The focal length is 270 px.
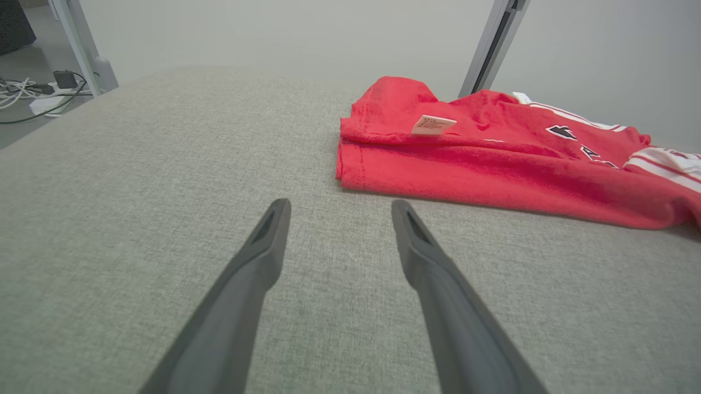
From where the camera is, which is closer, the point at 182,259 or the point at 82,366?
the point at 82,366

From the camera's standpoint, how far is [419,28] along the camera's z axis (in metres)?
0.60

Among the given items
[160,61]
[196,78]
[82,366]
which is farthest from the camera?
[160,61]

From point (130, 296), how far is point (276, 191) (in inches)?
3.96

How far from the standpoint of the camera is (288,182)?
0.20 meters

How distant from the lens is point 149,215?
170mm

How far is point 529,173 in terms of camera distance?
0.22 m

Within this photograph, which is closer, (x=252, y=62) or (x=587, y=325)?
(x=587, y=325)

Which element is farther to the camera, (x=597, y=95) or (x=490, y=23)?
(x=597, y=95)

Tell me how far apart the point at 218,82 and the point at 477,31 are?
22.32 inches

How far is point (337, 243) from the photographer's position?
6.59 inches

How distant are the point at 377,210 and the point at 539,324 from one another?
11.3 cm

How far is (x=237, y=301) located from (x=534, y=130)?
1.102 ft

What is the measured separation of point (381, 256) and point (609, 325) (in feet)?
0.44

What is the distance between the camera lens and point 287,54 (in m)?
0.67

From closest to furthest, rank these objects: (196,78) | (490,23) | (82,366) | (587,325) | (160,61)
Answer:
1. (82,366)
2. (587,325)
3. (196,78)
4. (490,23)
5. (160,61)

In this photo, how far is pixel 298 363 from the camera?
4.79 inches

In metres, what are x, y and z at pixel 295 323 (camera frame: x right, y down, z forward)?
(-0.027, 0.066, 0.133)

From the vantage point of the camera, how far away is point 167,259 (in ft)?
0.49

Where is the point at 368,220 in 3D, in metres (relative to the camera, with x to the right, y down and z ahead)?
(0.013, 0.021, 0.183)

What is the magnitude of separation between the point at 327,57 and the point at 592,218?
2.065ft

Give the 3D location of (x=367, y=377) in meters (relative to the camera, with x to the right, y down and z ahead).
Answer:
(0.008, 0.085, 0.121)

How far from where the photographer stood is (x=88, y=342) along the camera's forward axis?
11.7cm
